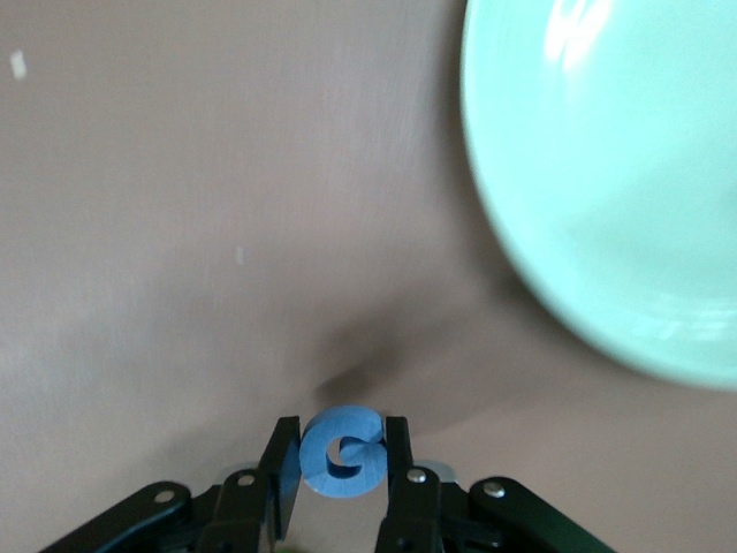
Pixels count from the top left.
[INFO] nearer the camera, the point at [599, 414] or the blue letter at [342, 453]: blue letter at [342, 453]
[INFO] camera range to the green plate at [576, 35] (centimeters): 14.8
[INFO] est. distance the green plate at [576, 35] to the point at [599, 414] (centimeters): 13.8
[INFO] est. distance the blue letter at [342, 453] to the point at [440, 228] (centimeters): 8.3
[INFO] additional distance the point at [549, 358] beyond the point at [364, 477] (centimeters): 2.6
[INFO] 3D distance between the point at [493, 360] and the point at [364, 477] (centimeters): 6.4
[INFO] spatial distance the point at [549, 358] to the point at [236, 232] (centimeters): 12.6
